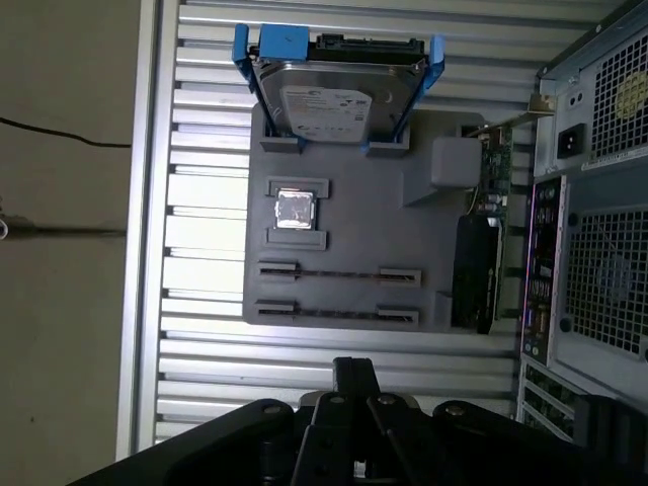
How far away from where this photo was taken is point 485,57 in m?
0.38

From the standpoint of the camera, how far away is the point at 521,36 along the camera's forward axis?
0.38m

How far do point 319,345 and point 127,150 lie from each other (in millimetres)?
1069

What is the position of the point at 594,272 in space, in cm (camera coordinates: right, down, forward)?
(19.0, 1.8, 27.9)

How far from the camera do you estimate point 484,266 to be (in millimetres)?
300

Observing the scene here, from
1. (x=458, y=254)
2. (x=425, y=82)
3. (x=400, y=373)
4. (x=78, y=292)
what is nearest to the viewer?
(x=425, y=82)

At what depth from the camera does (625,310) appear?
9.76 inches

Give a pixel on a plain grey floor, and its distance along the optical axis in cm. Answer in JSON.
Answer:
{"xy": [61, 254], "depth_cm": 118.2}

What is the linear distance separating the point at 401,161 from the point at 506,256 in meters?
0.14

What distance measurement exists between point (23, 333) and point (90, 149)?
587mm

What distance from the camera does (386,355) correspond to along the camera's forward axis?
1.233 feet

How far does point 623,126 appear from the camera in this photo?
0.918ft

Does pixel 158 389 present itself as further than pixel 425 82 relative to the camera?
Yes

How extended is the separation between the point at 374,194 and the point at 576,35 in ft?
0.81

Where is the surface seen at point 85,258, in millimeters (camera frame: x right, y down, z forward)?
(-711, 34, 1180)

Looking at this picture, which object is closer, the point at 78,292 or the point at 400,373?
the point at 400,373

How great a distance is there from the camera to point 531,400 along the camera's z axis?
0.35 meters

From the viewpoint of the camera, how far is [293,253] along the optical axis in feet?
1.20
